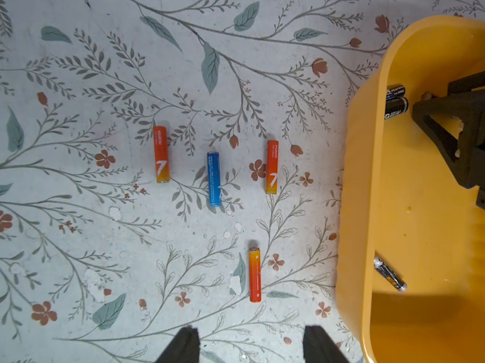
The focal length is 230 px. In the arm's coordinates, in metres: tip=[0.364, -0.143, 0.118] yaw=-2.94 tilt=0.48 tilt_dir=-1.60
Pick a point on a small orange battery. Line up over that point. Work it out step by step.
Small orange battery: pixel (253, 255)
Where the gripper would land: (242, 266)
Gap right in the picture: about 0.008 m
Gap up in the picture: about 0.011 m
Picture right, in the arm's axes = (cos(yaw), sin(yaw)) = (cos(-2.94), sin(-2.94)) = (-0.980, -0.200)
Picture up, in the arm's axes = (-sin(yaw), cos(yaw)) = (0.200, -0.980)
Move = gap right * picture right + gap up * picture up = 0.008 * (-0.980, -0.200) + 0.011 * (0.200, -0.980) = (-0.006, -0.012) m
Goal = tip + move = (0.364, -0.143) + (-0.006, -0.012) = (0.358, -0.155) m
Distance to move = sqrt((-0.006)^2 + (-0.012)^2) = 0.013 m
Lined up to begin with (within 0.02 m)? 0.013 < 0.02, so yes
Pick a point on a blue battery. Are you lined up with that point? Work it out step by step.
Blue battery: pixel (214, 157)
Where the gripper would land: (242, 266)
Gap right in the picture: about -0.025 m
Gap up in the picture: about 0.090 m
Picture right, in the arm's axes = (cos(yaw), sin(yaw)) = (cos(-2.94), sin(-2.94)) = (-0.980, -0.200)
Picture up, in the arm's axes = (-sin(yaw), cos(yaw)) = (0.200, -0.980)
Move = gap right * picture right + gap up * picture up = -0.025 * (-0.980, -0.200) + 0.090 * (0.200, -0.980) = (0.042, -0.083) m
Goal = tip + move = (0.364, -0.143) + (0.042, -0.083) = (0.406, -0.226) m
Distance to move = sqrt(0.042^2 + (-0.083)^2) = 0.093 m
Lined up (within 0.02 m)? 0.093 >= 0.02, so no
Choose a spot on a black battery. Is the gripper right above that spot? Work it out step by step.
Black battery: pixel (397, 105)
Where the gripper would land: (242, 266)
Gap right in the picture: about 0.139 m
Gap up in the picture: about 0.136 m
Picture right, in the arm's axes = (cos(yaw), sin(yaw)) = (cos(-2.94), sin(-2.94)) = (-0.980, -0.200)
Picture up, in the arm's axes = (-sin(yaw), cos(yaw)) = (0.200, -0.980)
Move = gap right * picture right + gap up * picture up = 0.139 * (-0.980, -0.200) + 0.136 * (0.200, -0.980) = (-0.109, -0.161) m
Goal = tip + move = (0.364, -0.143) + (-0.109, -0.161) = (0.255, -0.304) m
Distance to move = sqrt((-0.109)^2 + (-0.161)^2) = 0.194 m
Lined up (within 0.02 m)? 0.194 >= 0.02, so no
